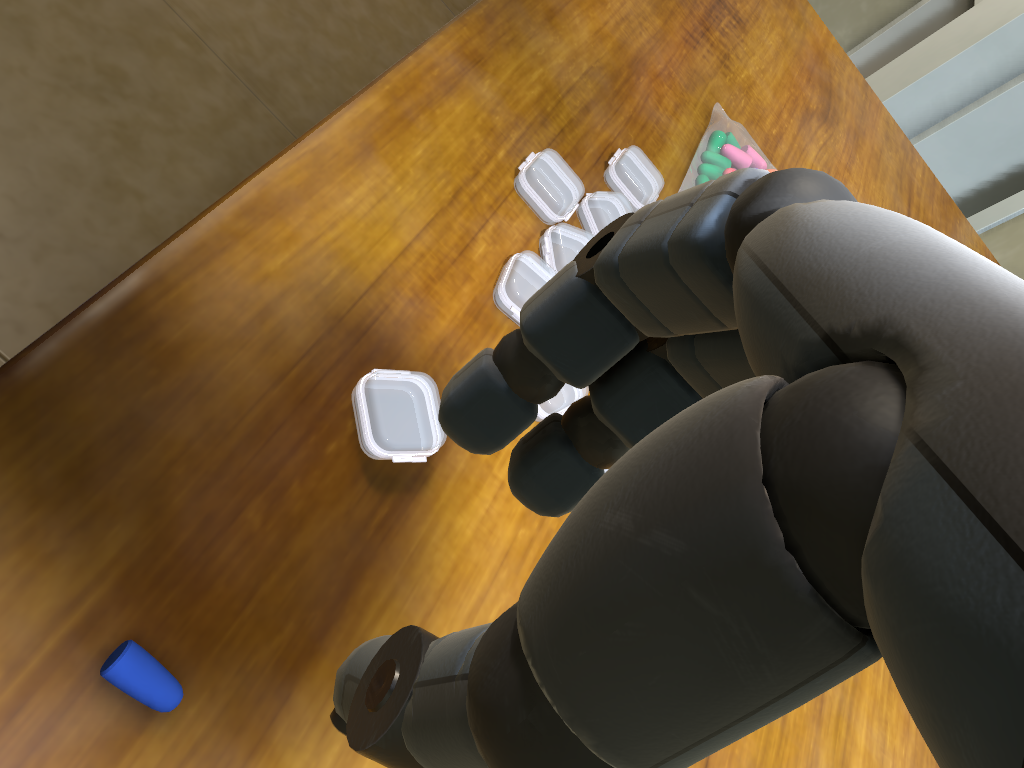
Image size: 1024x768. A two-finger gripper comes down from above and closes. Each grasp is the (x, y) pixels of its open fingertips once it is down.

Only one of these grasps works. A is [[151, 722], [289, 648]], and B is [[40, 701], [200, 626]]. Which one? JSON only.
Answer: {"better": "B", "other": "slips"}

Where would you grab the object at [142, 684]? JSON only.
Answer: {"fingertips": [[104, 736], [173, 627]]}

